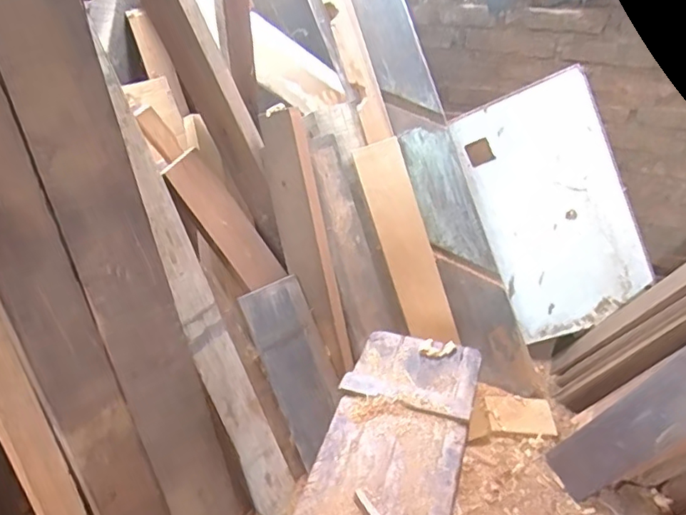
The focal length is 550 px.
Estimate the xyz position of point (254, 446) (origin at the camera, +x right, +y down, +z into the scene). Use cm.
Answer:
(-17.7, 37.8, 110.6)

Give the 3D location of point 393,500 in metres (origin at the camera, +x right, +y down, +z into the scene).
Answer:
(0.064, 0.304, 0.695)

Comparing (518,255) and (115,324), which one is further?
(518,255)

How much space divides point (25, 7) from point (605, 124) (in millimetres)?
1236

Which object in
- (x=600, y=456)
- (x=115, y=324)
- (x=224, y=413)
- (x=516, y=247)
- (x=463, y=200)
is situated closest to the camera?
(x=115, y=324)

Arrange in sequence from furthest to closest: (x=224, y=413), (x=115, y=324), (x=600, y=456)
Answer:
(x=600, y=456), (x=224, y=413), (x=115, y=324)

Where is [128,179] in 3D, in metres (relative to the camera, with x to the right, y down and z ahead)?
(-0.306, -0.111, 0.791)

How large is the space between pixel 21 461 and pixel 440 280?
3.012ft

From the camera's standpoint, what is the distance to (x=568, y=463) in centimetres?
126.0

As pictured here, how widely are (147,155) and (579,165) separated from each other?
1.02m

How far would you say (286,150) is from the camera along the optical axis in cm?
116.0

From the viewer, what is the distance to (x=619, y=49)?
126.3cm

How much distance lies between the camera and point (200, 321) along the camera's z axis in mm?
1022

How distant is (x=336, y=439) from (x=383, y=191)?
670mm

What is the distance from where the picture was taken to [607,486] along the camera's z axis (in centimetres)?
126.8

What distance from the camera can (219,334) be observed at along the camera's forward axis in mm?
1051

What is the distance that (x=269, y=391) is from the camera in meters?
1.18

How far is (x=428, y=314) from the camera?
135.3 centimetres

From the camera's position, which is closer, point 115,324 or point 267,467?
point 115,324

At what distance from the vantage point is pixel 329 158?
1.23m

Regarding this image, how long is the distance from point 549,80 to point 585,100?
0.10 metres

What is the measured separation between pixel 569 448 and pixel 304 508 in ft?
2.66

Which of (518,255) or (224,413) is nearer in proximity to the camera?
(224,413)
